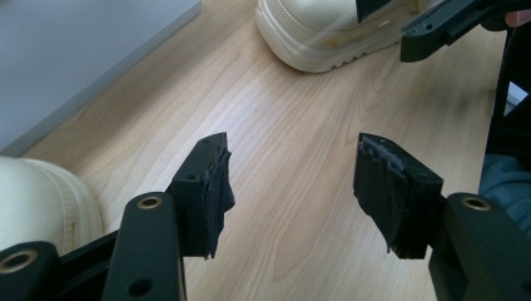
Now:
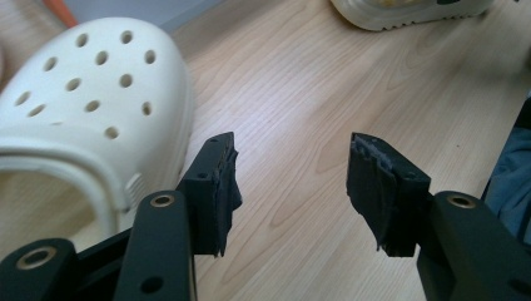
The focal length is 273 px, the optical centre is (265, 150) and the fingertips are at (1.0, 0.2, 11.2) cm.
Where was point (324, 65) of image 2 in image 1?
[270, 127]
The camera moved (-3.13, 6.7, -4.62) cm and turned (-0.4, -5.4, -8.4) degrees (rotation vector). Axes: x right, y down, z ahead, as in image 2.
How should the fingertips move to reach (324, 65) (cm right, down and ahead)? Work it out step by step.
In image 1: (270, 127)
Lens distortion: small
Without the rotation = (270, 127) rotated by (0.4, 5.4, 8.4) degrees = (299, 128)
Shift in y = 128 - 65 = 63 px
Pixels from centre = 128 - 150 = -22 px
Depth = (focal length × move down - pixels from centre × move ahead) / shift = (273 × 6.7 - (-22) × (-4.62)) / 63 = (1829.1 - 101.64) / 63 = 1727.46 / 63 = 27.4 cm
Right of the camera = (x - centre x) × depth / focal length = (324 - 265) × 27.4 / 273 = 5.9 cm
Down from the camera = (y - centre y) × depth / focal length = (65 - 150) × 27.4 / 273 = -8.5 cm
From the fingertips = (right, down, depth) - fingertips = (5.9, -8.5, 27.4) - (1.0, 0.2, 11.2) = (4.9, -8.7, 16.2) cm
Is that point where the fingertips would close? no
